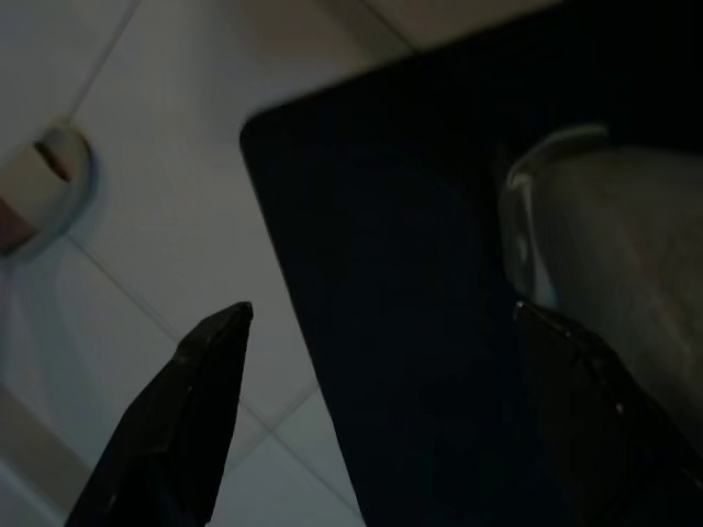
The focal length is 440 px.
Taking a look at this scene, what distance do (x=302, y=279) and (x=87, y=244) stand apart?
30.9 cm

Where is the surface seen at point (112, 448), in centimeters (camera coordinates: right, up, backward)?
(-3.8, -2.9, -6.7)

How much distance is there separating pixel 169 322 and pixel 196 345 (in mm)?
570

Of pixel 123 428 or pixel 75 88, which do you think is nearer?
pixel 123 428

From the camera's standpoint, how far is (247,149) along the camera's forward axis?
0.536 metres

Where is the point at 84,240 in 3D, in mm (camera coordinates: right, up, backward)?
(-376, 32, -598)

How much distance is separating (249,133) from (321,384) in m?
0.340

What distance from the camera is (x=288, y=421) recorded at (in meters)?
0.614

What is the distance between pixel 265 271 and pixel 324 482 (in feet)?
1.060

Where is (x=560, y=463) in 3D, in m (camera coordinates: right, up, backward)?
(0.041, -0.040, -0.086)

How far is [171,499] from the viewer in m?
0.067

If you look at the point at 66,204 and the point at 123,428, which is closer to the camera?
the point at 123,428

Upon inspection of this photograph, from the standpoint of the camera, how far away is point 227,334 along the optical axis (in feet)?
0.298

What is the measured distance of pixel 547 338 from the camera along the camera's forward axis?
93mm

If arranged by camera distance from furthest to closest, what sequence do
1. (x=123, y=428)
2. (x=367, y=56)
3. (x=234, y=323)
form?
(x=367, y=56), (x=234, y=323), (x=123, y=428)

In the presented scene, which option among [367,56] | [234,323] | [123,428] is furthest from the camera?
[367,56]

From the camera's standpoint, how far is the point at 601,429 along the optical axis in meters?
0.073

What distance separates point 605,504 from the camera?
0.072 meters

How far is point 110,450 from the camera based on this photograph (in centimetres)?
6.6

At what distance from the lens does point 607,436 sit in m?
0.071

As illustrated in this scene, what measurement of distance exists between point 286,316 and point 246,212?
14.4 centimetres

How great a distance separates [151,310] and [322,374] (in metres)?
0.255

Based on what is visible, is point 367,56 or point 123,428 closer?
point 123,428
